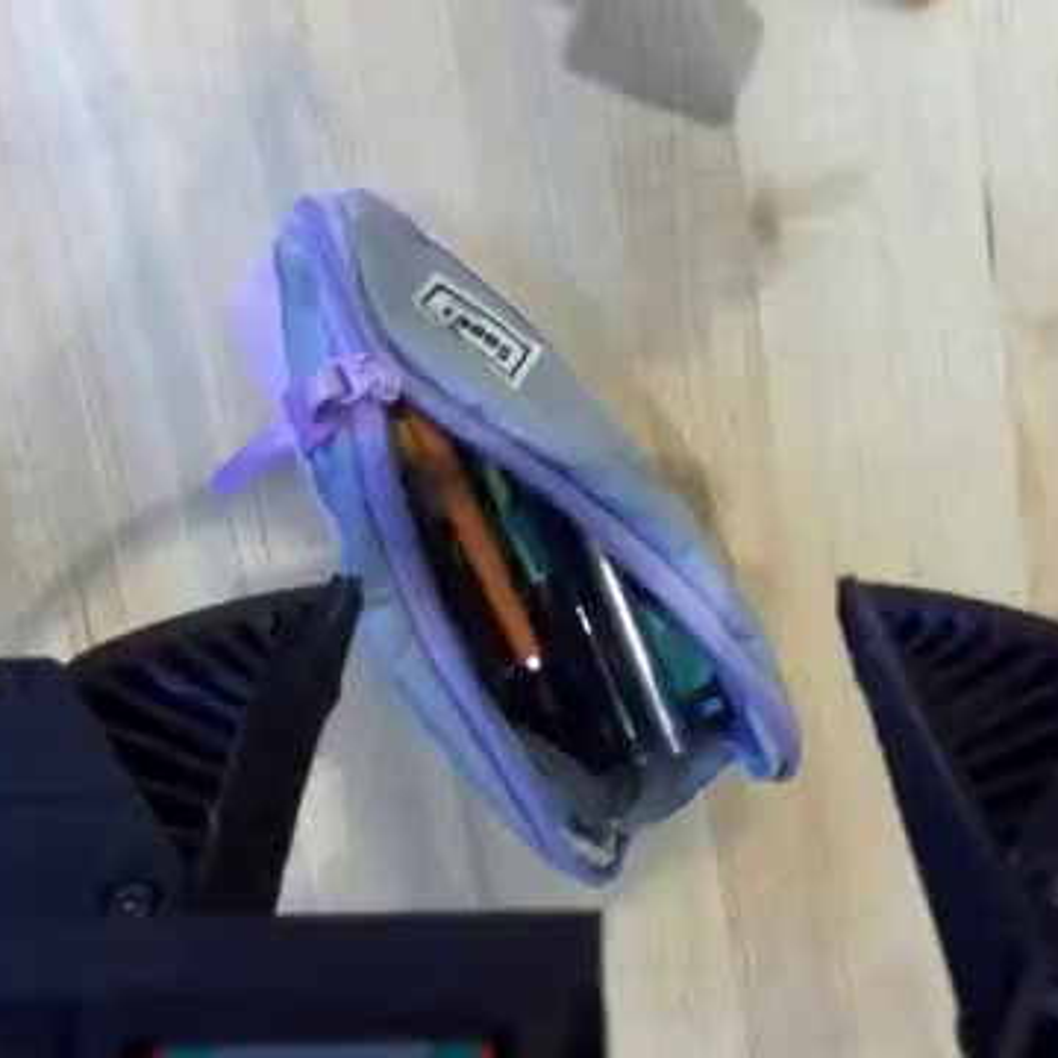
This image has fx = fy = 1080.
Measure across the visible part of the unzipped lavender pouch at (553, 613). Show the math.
Physical size: about 19.7 cm
Endpoints: (280, 295), (701, 786)
Apparent size = sqrt((701 - 280)^2 + (786 - 295)^2) = 647 px
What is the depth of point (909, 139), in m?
0.382
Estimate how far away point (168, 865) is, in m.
0.113
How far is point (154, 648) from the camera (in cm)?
15.2
